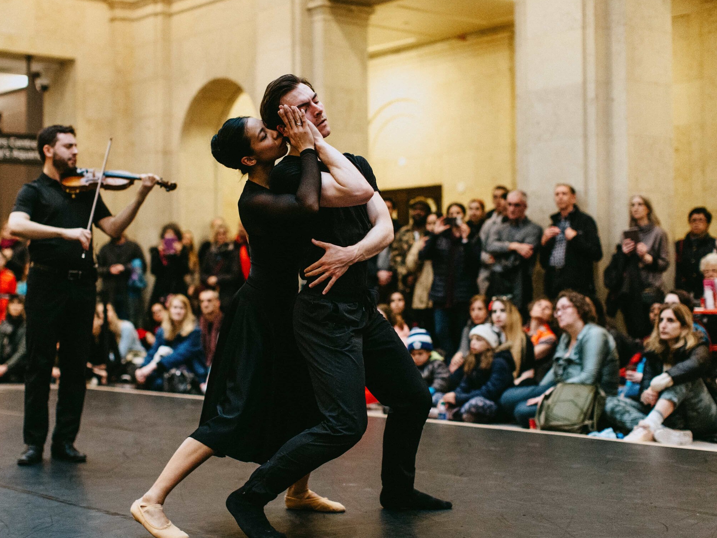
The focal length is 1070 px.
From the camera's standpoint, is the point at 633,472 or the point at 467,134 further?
the point at 467,134

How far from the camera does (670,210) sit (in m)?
10.6

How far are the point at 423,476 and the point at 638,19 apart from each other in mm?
6360

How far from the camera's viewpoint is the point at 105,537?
4.36m

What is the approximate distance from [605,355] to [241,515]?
4.30m

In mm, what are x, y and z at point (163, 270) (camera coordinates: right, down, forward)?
(-2575, 17, 14092)

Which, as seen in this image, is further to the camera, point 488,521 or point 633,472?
point 633,472

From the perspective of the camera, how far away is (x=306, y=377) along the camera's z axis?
14.6 feet

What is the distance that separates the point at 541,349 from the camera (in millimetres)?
8737

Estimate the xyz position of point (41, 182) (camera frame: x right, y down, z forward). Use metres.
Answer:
(-1.89, -0.52, 6.33)

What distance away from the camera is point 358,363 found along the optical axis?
4.24m

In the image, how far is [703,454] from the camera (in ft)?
21.0

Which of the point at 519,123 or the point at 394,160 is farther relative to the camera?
the point at 394,160

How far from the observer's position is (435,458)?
20.9 feet

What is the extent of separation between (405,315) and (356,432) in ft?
23.3

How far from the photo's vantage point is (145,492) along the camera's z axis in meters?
5.18

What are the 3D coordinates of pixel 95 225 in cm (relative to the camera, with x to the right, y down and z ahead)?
(-165, -27, 665)

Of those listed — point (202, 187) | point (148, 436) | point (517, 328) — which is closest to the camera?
point (148, 436)

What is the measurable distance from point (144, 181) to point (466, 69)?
1142 cm

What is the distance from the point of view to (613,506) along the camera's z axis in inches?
193

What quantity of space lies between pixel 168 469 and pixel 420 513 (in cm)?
117

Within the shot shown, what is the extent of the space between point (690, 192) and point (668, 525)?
952cm

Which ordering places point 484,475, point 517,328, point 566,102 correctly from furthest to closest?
1. point 566,102
2. point 517,328
3. point 484,475
